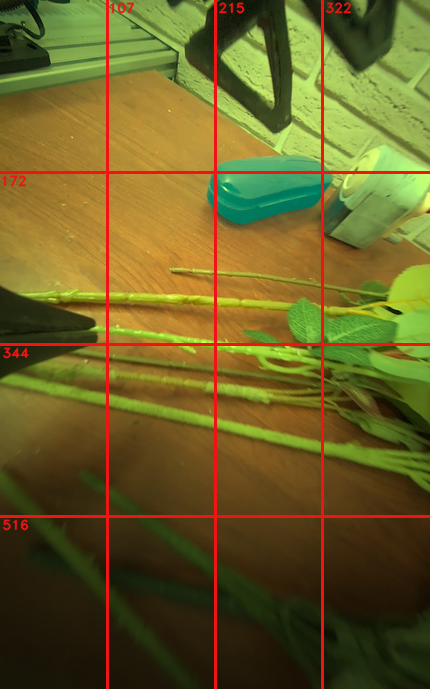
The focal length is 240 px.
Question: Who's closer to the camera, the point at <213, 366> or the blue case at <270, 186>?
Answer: The point at <213, 366>

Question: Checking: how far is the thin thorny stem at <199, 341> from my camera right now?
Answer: ~0.167 m

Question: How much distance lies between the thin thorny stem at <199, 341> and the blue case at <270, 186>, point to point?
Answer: ~0.183 m

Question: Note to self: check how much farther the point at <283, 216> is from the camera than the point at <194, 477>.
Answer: ~0.146 m

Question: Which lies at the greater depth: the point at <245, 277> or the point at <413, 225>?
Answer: The point at <413, 225>

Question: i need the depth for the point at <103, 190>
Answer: ~0.227 m

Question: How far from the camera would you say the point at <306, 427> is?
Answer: ~0.182 m

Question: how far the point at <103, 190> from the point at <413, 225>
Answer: ~0.454 m

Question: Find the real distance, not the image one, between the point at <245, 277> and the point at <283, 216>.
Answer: ~0.118 m

